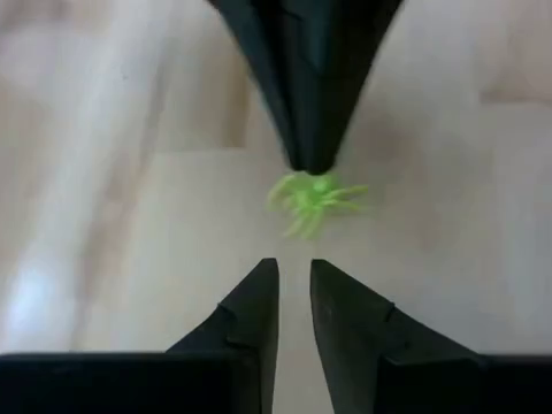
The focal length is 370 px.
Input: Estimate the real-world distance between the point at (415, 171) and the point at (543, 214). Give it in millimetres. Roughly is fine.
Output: 39
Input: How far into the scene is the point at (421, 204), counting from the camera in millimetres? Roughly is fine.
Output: 126
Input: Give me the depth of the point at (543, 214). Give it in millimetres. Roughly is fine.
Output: 117
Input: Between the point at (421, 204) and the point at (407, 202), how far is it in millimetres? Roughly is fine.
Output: 4
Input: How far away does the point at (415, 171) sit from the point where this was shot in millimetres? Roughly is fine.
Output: 131
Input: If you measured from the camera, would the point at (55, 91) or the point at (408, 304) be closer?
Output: point at (408, 304)
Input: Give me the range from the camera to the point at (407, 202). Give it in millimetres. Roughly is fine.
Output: 127
